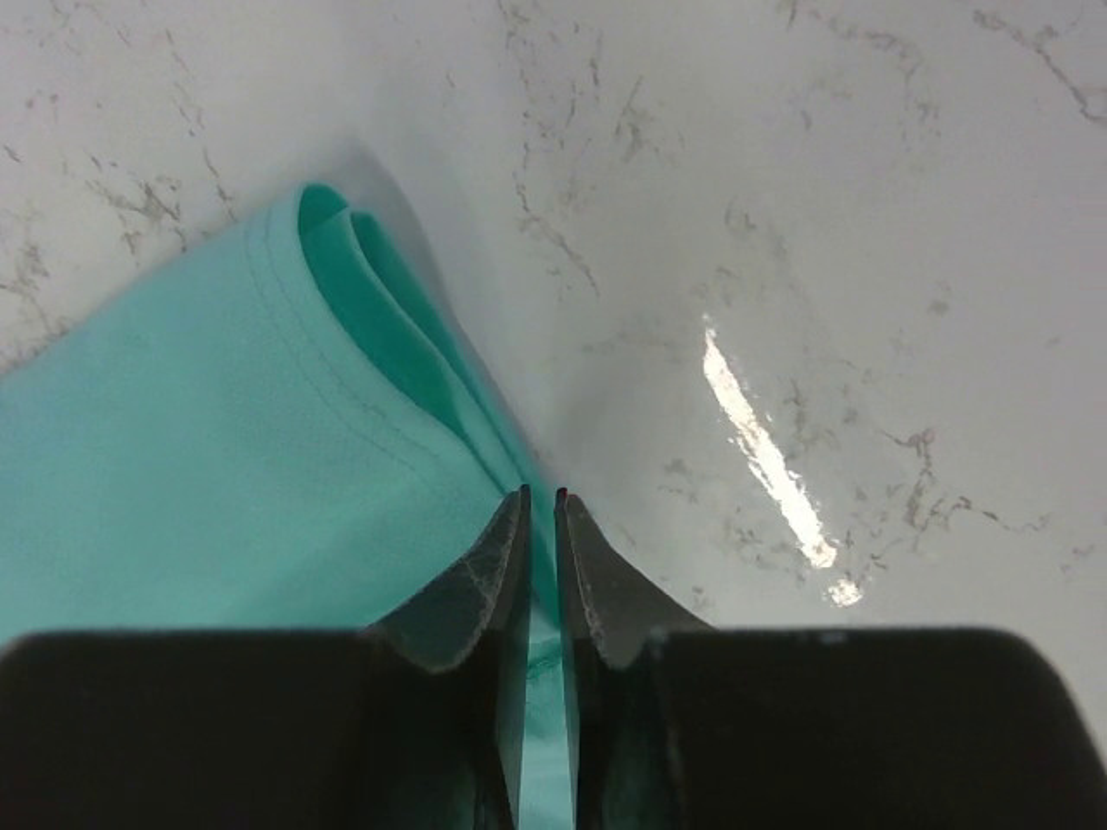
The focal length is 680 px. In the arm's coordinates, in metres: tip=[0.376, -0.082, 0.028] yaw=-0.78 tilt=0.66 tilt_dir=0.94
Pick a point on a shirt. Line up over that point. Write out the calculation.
Shirt: at (208, 450)
Going straight down, the gripper lands at: (548, 491)
Error right in the image: about -0.086 m
Error up in the image: about 0.008 m
Image right, in the arm's axes = (cos(yaw), sin(yaw)) = (cos(-0.78), sin(-0.78)) = (0.711, -0.703)
Image up, in the arm's axes = (-sin(yaw), cos(yaw)) = (0.703, 0.711)
Move = error right * image right + error up * image up = -0.086 * (0.711, -0.703) + 0.008 * (0.703, 0.711) = (-0.056, 0.066) m
New position = tip + move = (0.376, -0.082) + (-0.056, 0.066) = (0.320, -0.016) m
Distance to move = sqrt((-0.056)^2 + 0.066^2) = 0.087 m
Lined up to begin with (within 0.02 m)? 0.087 >= 0.02, so no
